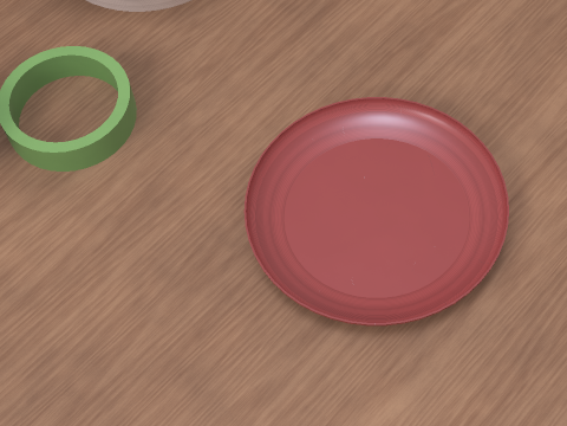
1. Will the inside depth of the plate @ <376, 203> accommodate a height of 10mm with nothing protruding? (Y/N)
Y
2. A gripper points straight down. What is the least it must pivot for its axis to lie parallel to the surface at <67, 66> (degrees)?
0°
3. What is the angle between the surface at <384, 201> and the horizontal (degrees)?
0°
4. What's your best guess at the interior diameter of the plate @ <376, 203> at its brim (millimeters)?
175mm
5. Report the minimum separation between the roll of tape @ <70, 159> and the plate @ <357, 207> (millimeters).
100mm
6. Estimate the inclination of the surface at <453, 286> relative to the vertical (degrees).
70°
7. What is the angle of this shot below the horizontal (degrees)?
59°
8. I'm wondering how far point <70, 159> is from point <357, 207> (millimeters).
201mm
